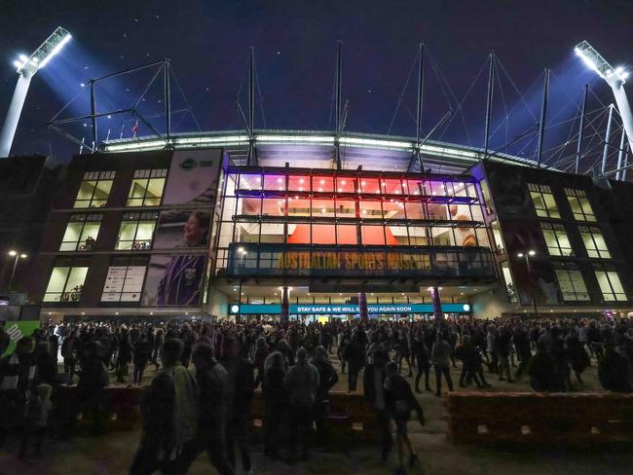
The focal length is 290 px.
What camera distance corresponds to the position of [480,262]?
31672 mm

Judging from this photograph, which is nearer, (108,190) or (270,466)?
(270,466)

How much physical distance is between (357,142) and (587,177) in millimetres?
30943

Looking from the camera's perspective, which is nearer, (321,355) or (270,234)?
(321,355)

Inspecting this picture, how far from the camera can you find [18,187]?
3275 centimetres

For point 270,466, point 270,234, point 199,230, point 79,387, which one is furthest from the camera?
point 270,234

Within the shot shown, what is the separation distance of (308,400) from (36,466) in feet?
14.7

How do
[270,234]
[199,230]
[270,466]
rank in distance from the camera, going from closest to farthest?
[270,466], [199,230], [270,234]

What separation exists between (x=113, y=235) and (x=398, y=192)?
33.2 metres

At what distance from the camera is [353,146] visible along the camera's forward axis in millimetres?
41750

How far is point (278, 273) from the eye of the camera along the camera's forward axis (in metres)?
28.9

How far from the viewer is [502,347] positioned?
11156 millimetres

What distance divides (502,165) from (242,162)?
34338 millimetres

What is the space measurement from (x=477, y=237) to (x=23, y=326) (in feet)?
131

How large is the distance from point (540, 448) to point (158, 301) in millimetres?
27778

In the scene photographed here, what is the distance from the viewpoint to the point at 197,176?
3172 cm

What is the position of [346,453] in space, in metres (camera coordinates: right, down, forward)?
(0.55, 3.99, 5.45)

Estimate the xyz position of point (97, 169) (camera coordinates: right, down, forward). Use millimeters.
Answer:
(-24751, -7662, 33344)

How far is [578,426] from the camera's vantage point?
223 inches

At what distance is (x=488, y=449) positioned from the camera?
5.59 meters

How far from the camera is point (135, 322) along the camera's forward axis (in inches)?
1025

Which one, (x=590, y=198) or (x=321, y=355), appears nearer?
(x=321, y=355)

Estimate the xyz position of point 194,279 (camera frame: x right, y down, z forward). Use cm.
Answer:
(-1120, 388, 2700)
